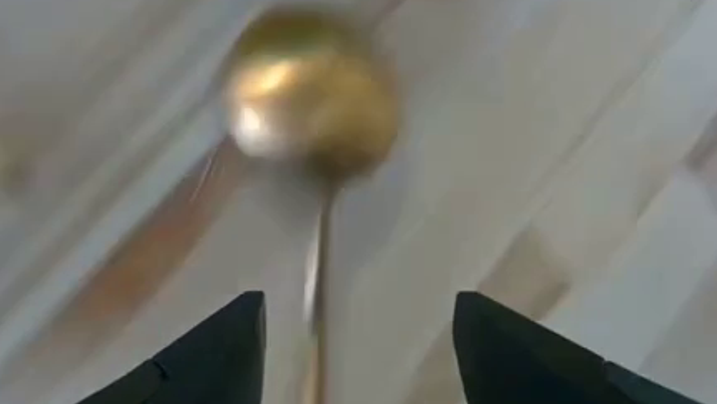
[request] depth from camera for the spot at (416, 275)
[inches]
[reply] 7.0
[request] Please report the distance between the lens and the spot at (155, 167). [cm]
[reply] 14.3
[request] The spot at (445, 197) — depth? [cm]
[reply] 18.0
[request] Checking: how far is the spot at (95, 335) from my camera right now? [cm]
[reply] 13.8
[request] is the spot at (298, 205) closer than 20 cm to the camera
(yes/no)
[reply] Yes
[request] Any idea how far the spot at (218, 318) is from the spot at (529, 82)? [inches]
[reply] 5.8
